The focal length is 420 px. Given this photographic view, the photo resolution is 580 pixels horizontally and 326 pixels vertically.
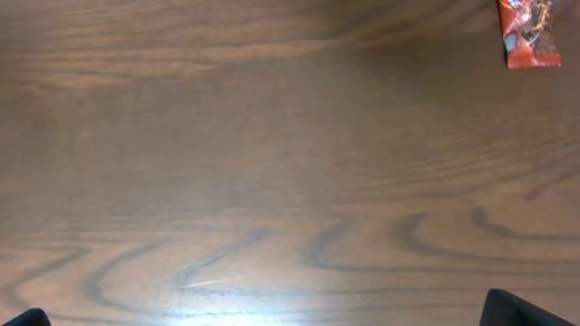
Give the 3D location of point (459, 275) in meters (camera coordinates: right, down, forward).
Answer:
(0.167, 0.112, 0.428)

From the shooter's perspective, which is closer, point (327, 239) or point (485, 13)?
point (327, 239)

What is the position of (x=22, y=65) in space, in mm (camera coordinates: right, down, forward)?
(-307, -112, 464)

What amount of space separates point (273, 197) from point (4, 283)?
1.020 feet

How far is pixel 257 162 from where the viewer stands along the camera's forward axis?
0.446 m

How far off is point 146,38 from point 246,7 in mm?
117

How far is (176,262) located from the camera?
0.433m

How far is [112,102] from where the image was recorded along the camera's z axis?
1.498ft

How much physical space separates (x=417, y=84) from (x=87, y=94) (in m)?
0.357

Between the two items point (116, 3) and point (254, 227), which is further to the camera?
point (116, 3)

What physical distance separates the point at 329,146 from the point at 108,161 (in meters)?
0.238

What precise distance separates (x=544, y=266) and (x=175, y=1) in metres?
0.472

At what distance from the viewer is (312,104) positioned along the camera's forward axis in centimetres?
45.3

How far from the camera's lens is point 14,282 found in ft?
1.420

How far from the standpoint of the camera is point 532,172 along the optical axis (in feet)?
1.446

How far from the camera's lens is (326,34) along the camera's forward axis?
463mm

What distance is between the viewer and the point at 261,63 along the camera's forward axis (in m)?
0.459

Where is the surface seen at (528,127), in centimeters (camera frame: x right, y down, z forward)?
(23.9, -3.5, 44.7)

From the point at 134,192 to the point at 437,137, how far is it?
32.2 cm

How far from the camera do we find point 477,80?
0.455 m

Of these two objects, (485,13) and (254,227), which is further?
(485,13)
